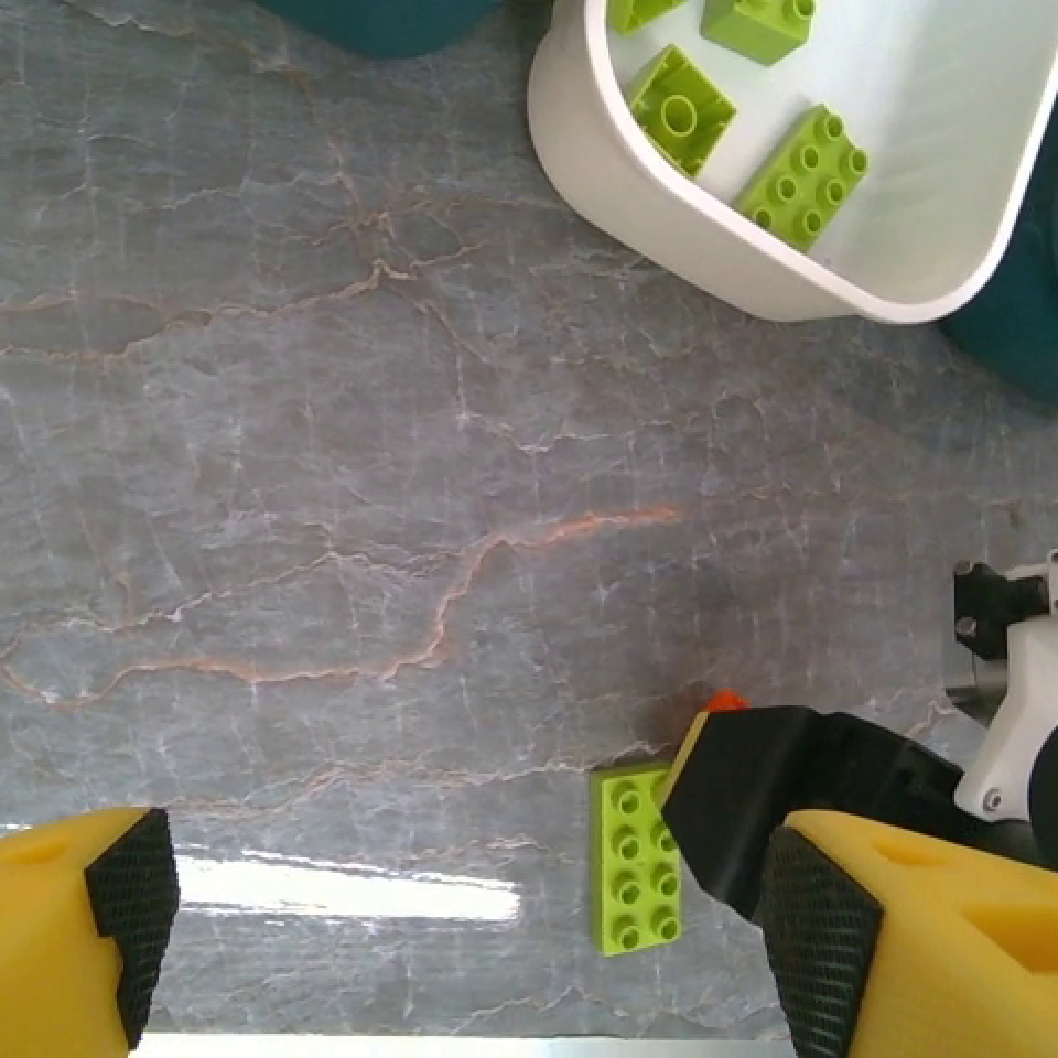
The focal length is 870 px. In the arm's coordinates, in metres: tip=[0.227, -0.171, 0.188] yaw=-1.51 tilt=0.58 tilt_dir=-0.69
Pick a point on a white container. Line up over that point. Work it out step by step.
White container: at (942, 87)
Going straight down, the gripper lands at: (233, 628)
Error right in the image ≈ 0.264 m
Error up in the image ≈ 0.189 m
Image right, in the arm's axes = (cos(yaw), sin(yaw)) = (cos(-1.51), sin(-1.51)) = (0.061, -0.998)
Image up, in the arm's axes = (-sin(yaw), cos(yaw)) = (0.998, 0.061)
Move = error right · image right + error up · image up = 0.264 · (0.061, -0.998) + 0.189 · (0.998, 0.061) = (0.205, -0.252) m
Target = tip + move = (0.227, -0.171) + (0.205, -0.252) = (0.432, -0.423) m
Distance to move = √(0.205² + (-0.252)²) = 0.325 m
Lined up before moving (within 0.02 m)? 0.325 ≥ 0.02, so no
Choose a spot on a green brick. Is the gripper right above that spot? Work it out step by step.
Green brick: at (633, 847)
Going straight down, the gripper lands at: (233, 628)
Error right in the image ≈ 0.131 m
Error up in the image ≈ -0.085 m
Image right, in the arm's axes = (cos(yaw), sin(yaw)) = (cos(-1.51), sin(-1.51)) = (0.061, -0.998)
Image up, in the arm's axes = (-sin(yaw), cos(yaw)) = (0.998, 0.061)
Move = error right · image right + error up · image up = 0.131 · (0.061, -0.998) + (-0.085) · (0.998, 0.061) = (-0.077, -0.136) m
Target = tip + move = (0.227, -0.171) + (-0.077, -0.136) = (0.150, -0.307) m
Distance to move = √((-0.077)² + (-0.136)²) = 0.156 m
Lined up (within 0.02 m)? 0.156 ≥ 0.02, so no
